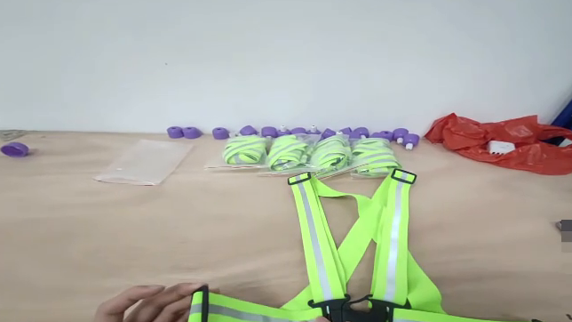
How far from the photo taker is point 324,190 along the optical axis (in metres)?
0.490

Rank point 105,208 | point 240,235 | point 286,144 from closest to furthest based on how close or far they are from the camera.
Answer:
point 240,235
point 105,208
point 286,144

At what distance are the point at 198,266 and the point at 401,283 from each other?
0.872ft

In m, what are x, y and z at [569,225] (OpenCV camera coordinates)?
(0.453, 0.133, 0.377)

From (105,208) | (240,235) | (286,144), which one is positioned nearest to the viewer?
(240,235)

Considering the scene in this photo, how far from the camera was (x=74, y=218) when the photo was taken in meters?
0.463

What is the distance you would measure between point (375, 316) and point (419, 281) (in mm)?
78

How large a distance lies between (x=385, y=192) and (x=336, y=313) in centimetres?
27.2

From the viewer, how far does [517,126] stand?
2.116ft

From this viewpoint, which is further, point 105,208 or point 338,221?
point 105,208

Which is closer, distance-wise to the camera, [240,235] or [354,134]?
[240,235]

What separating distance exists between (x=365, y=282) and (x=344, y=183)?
0.250m

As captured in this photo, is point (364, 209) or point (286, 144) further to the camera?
point (286, 144)

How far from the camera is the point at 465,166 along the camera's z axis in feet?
1.823

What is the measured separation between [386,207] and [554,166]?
17.03 inches

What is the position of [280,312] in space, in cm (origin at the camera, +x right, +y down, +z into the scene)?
(-0.6, 22.0, 27.5)

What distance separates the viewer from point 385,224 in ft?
1.287

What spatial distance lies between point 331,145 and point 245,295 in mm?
405

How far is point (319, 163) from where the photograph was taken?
0.546 metres

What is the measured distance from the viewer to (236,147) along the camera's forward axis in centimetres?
60.7

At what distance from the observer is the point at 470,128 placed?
621 mm

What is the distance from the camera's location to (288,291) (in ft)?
1.021

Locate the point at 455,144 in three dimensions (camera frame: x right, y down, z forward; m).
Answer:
(0.399, -0.052, 0.621)
